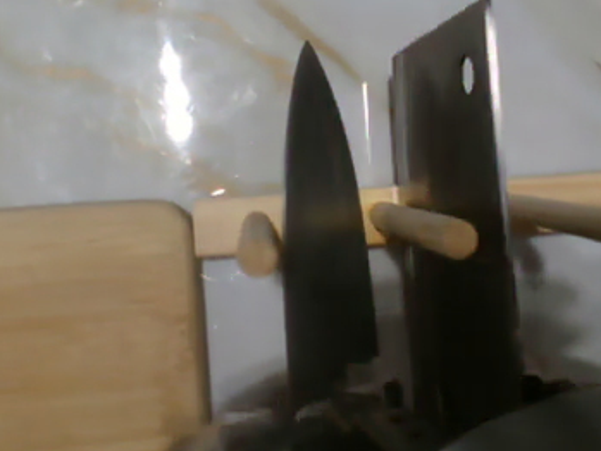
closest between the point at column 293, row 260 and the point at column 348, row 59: point at column 293, row 260
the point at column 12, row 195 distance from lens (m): 0.269
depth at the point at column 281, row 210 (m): 0.258
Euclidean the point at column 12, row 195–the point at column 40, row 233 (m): 0.026
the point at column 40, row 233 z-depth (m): 0.252
